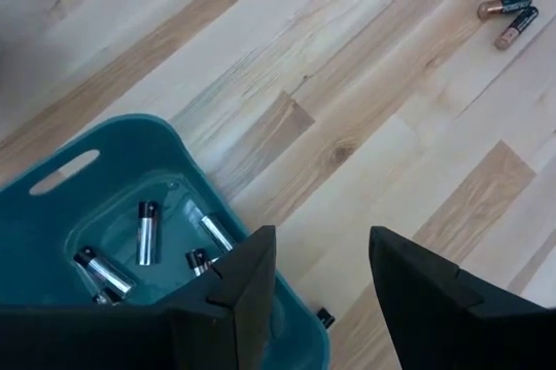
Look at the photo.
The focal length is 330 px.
the dark-and-copper cylindrical battery seen at column 520, row 24 distance from lens (cm) = 31.5
finger alignment to the dark-and-copper cylindrical battery seen at column 520, row 24 (cm; positive means right and up) = (20.7, 9.6)
the black-and-copper battery seen at column 147, row 209 lateral side vs the fingertips = left
the black-and-copper battery seen at column 147, row 209 ahead of fingertips along the approach axis (cm) = 14.9
